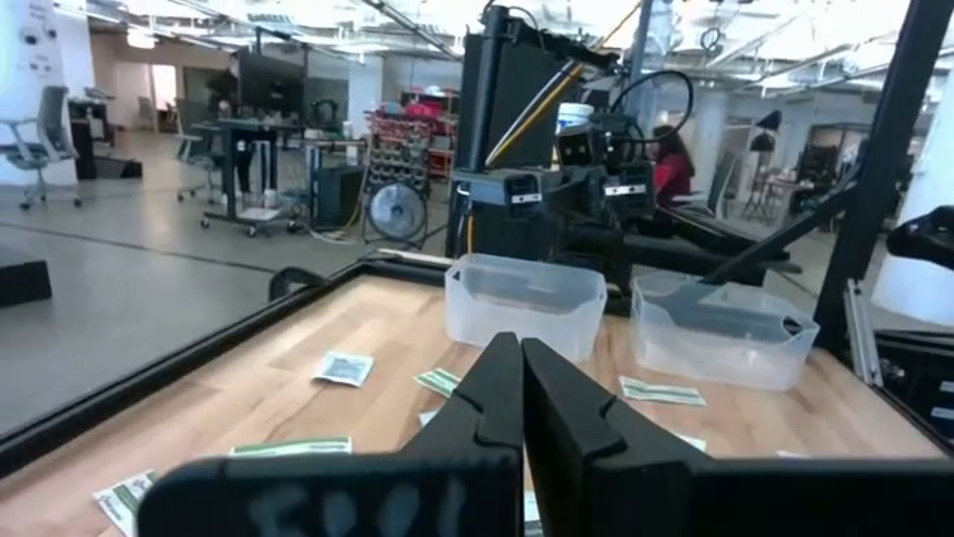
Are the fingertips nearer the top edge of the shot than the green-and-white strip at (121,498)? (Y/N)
Y.
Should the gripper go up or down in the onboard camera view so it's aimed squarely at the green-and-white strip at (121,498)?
Down.
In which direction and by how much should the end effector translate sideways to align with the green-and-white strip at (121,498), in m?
0.222 m to the left.
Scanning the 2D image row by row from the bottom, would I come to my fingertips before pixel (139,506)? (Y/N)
N.
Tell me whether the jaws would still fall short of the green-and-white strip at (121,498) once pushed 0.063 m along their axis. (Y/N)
Y.
